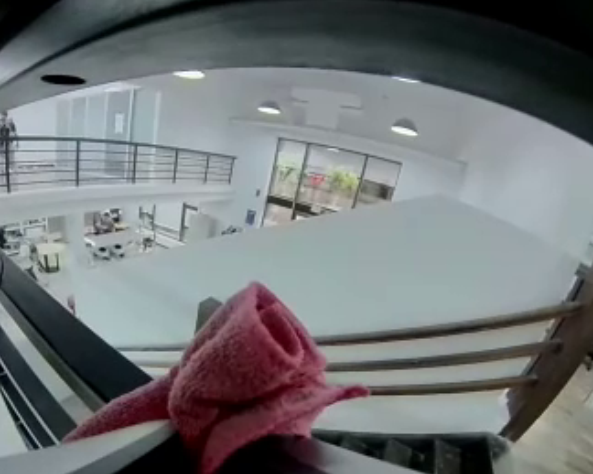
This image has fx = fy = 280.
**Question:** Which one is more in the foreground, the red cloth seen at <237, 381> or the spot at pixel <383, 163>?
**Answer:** The red cloth seen at <237, 381>

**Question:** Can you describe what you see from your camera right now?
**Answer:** A crumpled pinkish-red cloth is close to the camera, near some railings and a large pale sloping surface. Beyond it is a bright, white-walled interior with a balcony on the left, tables and chairs below it, and a large window with greenery outside. Dome-shaped lamps hang from the ceiling.

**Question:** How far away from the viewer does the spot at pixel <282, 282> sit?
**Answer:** 1.58 metres

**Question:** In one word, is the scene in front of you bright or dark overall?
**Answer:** Bright

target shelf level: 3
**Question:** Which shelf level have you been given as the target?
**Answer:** Level 3

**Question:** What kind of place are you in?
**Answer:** A multi-level indoor space, like an office

